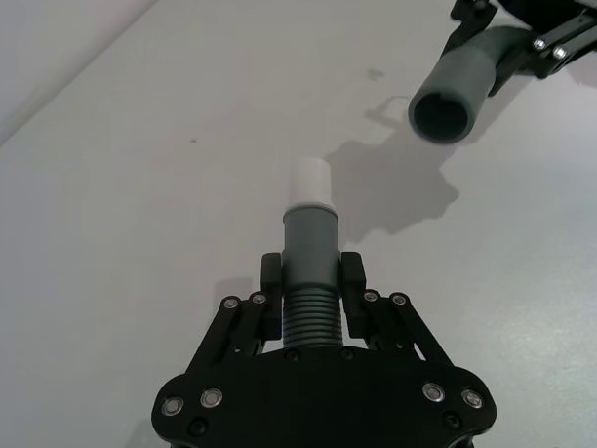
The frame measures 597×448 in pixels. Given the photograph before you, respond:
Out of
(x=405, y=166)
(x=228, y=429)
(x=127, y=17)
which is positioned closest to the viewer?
(x=228, y=429)

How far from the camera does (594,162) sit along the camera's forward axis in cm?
33.1

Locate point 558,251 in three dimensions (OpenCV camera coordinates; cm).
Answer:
(19.0, 2.0, 27.8)

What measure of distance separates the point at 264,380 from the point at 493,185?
280 mm

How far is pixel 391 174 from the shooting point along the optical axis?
1.055 feet

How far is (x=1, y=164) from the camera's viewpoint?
1.115 feet

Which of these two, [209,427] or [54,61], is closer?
[209,427]

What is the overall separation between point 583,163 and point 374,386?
0.34 metres

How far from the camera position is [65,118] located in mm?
376

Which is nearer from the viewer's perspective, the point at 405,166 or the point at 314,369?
the point at 314,369

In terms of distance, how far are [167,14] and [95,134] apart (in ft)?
0.71

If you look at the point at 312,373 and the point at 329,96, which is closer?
the point at 312,373

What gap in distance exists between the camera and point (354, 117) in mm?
369

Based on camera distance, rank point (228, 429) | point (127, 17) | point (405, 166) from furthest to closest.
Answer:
point (127, 17)
point (405, 166)
point (228, 429)

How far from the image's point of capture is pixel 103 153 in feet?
1.15

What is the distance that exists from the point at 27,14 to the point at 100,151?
5.70 inches

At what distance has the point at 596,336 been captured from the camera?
0.24 meters

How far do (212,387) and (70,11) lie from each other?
44.4 centimetres

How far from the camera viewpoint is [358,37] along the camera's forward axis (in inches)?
18.13

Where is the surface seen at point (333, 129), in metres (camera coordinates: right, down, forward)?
(0.033, -0.089, 0.360)

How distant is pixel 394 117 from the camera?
367mm

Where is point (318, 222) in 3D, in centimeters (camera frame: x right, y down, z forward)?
(0.9, -0.1, 16.9)
